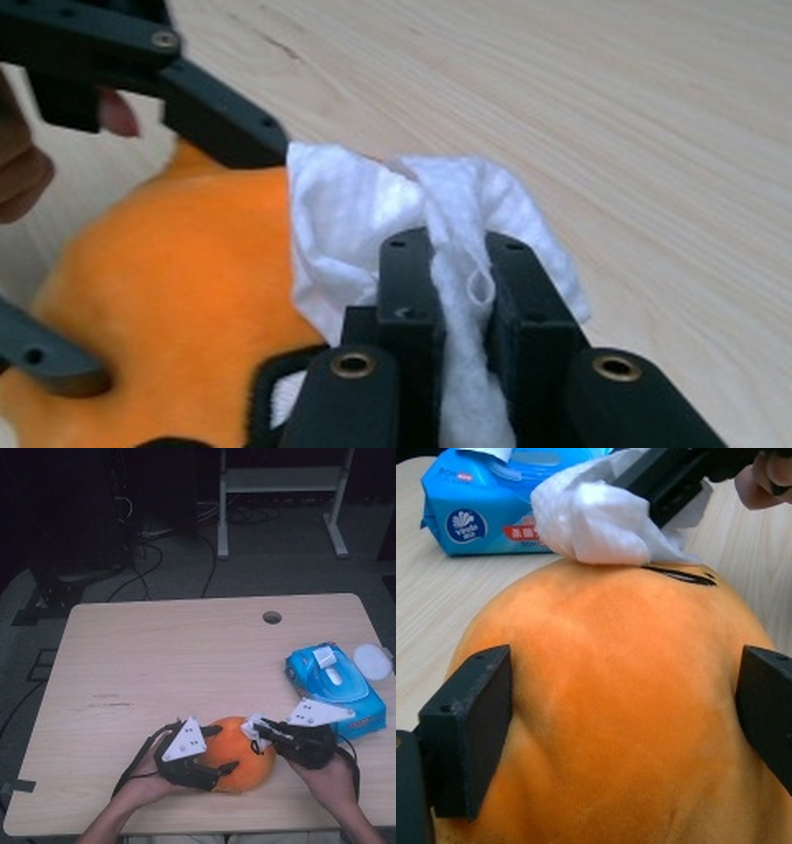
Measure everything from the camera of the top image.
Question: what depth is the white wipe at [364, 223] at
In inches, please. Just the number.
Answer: 4.3

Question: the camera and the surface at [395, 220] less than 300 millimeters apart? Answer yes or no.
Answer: Yes.

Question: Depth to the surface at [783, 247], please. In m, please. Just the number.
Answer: 0.243

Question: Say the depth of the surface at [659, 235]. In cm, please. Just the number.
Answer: 25.1

